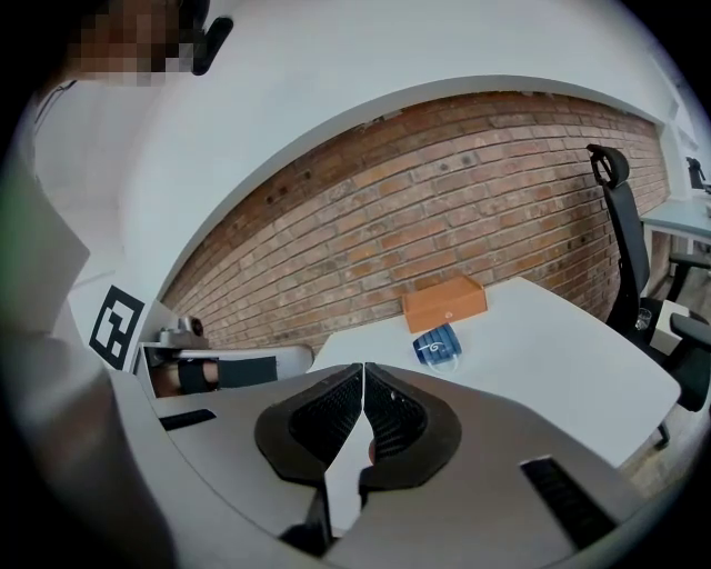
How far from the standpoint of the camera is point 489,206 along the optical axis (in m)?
0.46

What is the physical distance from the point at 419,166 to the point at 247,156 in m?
0.58

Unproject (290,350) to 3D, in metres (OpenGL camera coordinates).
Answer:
(-0.055, -0.052, -0.118)

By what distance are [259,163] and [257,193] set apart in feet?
0.71

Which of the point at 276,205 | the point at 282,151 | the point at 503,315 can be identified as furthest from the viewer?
the point at 276,205

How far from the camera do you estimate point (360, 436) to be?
24.8 centimetres

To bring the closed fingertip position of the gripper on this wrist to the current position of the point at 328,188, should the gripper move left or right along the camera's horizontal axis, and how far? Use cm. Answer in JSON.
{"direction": "left", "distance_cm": 11.5}

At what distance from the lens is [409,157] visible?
0.47 metres

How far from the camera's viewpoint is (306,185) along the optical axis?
558 millimetres

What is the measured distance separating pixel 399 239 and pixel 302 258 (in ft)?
1.25

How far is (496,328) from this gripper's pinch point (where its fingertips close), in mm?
425

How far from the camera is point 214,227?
69.6cm

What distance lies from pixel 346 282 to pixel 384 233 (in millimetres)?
233

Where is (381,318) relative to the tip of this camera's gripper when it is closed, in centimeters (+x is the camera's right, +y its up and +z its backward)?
(8.4, -8.6, -54.8)

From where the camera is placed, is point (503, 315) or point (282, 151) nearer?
point (503, 315)

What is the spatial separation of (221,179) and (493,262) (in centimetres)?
104.3

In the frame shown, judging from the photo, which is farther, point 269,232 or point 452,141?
point 269,232

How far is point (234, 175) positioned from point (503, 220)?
95.2 cm

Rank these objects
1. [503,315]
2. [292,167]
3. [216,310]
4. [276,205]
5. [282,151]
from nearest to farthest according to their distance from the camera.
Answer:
[503,315] → [282,151] → [292,167] → [276,205] → [216,310]

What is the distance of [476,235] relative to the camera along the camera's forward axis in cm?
49.7

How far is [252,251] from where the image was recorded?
0.69 metres

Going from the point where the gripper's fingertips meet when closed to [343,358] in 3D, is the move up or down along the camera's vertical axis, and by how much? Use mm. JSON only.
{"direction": "down", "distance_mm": 191}

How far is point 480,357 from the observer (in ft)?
0.99

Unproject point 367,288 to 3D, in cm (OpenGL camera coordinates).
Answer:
(1.9, -1.9, -63.0)

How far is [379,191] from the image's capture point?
1.711 feet

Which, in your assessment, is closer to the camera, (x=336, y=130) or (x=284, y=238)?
(x=336, y=130)

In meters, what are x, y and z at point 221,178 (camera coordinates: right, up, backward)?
(-0.524, 0.392, -0.455)
